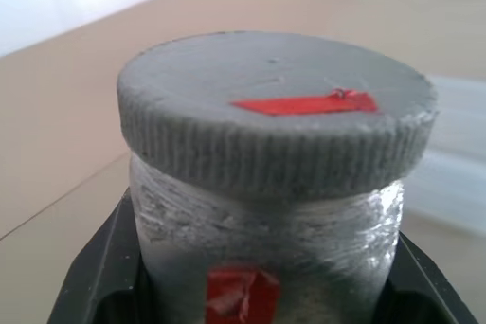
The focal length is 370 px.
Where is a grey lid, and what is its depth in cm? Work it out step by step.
Location: (296, 157)
Edges: (118, 104), (431, 125)
Apparent size = sqrt((431 - 118)**2 + (125 - 104)**2) = 314 px
Physical size ~ 4.7 cm
Distance = focal length * physical size / apparent size = 370 * 4.7 / 314 = 5.5 cm
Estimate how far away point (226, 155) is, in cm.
5.2
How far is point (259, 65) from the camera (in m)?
0.06
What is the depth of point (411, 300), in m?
0.06
